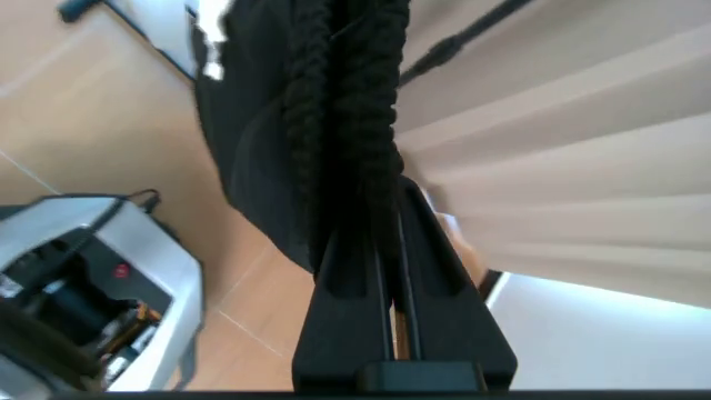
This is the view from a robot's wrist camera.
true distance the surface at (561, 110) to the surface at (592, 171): 16 centimetres
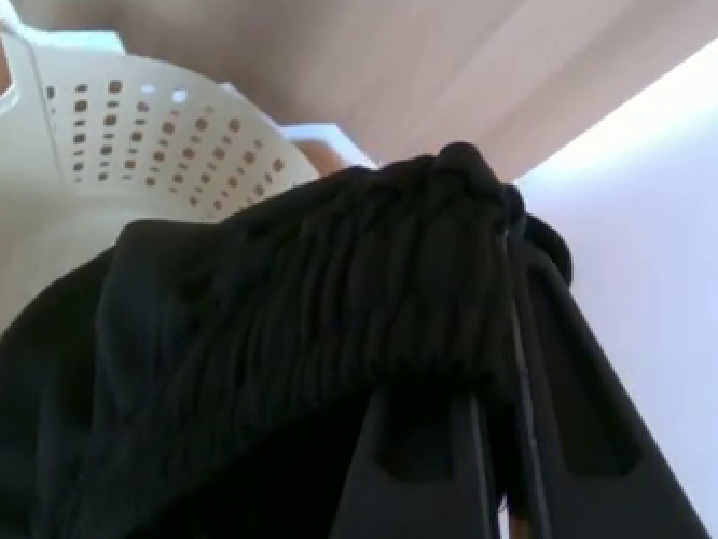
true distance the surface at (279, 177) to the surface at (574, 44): 42 centimetres
